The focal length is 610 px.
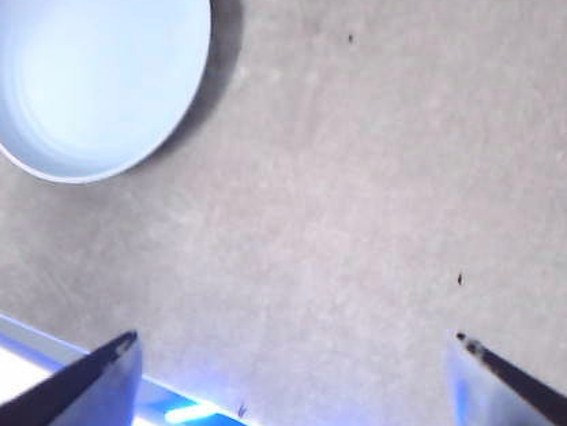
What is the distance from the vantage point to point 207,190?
419 millimetres

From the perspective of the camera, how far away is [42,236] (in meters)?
0.47

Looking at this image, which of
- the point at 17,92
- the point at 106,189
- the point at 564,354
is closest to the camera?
the point at 564,354

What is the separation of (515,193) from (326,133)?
0.12 m

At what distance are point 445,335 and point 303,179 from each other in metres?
0.13

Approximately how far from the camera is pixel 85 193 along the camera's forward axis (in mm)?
456

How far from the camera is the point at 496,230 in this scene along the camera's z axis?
348mm

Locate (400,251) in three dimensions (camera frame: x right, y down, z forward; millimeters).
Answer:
(70, 23, 368)

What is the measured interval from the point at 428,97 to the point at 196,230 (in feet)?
0.57

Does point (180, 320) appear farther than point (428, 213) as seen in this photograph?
Yes

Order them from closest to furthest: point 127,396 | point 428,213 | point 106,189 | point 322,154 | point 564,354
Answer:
point 127,396 < point 564,354 < point 428,213 < point 322,154 < point 106,189

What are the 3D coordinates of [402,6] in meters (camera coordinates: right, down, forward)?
(0.073, -0.127, 0.380)

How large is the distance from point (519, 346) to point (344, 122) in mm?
169

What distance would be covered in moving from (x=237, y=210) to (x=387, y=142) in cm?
10.9

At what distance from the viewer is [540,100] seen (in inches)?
13.61

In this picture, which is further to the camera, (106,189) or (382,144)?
(106,189)

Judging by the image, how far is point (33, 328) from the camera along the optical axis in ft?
1.52

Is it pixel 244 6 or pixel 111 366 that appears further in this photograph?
pixel 244 6

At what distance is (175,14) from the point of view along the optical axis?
43.9 cm

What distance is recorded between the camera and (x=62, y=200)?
463 mm

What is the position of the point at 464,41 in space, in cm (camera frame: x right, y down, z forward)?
(10.7, -10.1, 36.4)

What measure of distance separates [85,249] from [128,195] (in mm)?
52

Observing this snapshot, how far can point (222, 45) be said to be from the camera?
42.4cm
